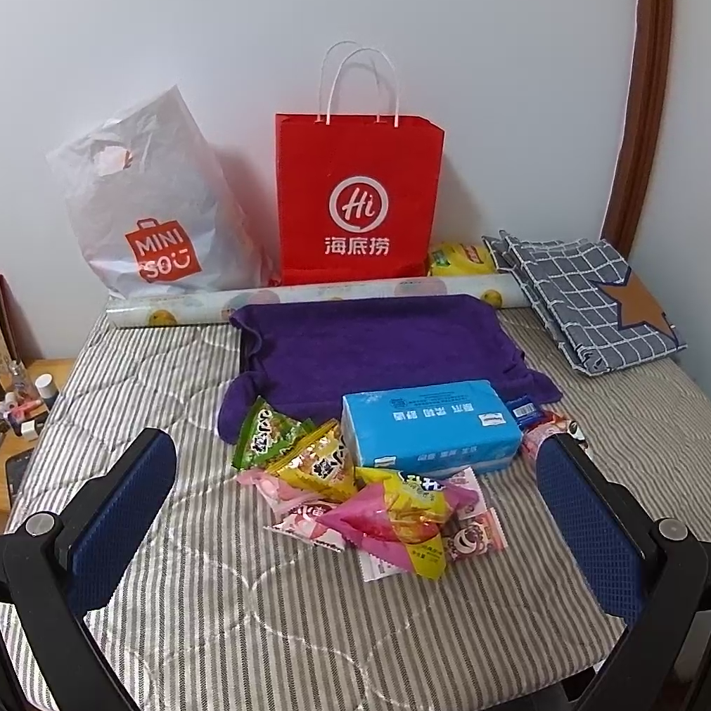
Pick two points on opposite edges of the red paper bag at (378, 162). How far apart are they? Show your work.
Real size ≈ 22.9 cm
Opposite edges: (276, 168), (440, 160)
Size in pixels = √((440 − 276)² + (168 − 160)²) = 164 px
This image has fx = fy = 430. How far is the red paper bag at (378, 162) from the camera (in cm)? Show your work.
Depth = focal length × real size ÷ size in pixels = 430 × 22.9 ÷ 164 = 60.0 cm
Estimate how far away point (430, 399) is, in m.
0.401
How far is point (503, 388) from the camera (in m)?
0.457
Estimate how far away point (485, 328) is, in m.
0.577
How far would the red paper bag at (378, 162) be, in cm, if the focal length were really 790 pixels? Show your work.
Depth = focal length × real size ÷ size in pixels = 790 × 22.9 ÷ 164 = 110.3 cm
